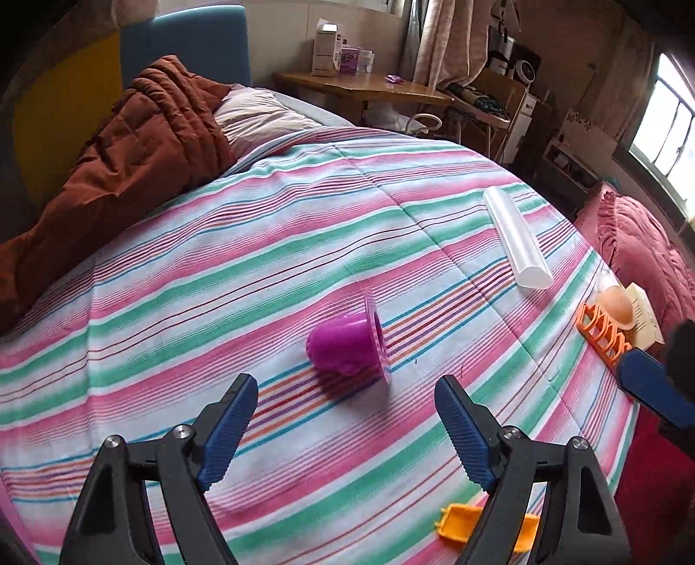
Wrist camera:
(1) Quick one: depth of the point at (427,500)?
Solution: About 12.0 centimetres.
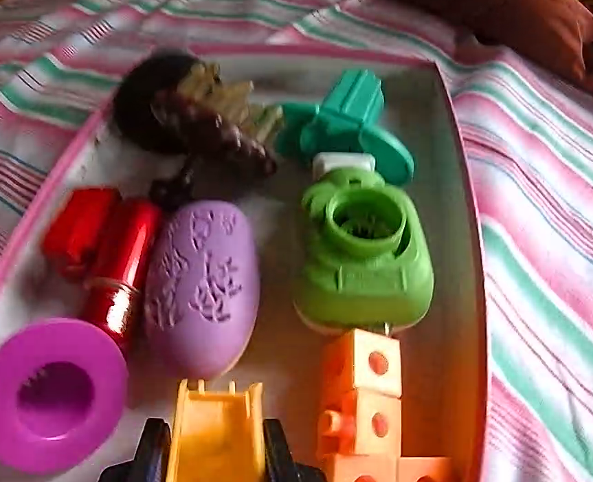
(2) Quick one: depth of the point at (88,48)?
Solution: About 34.5 centimetres.
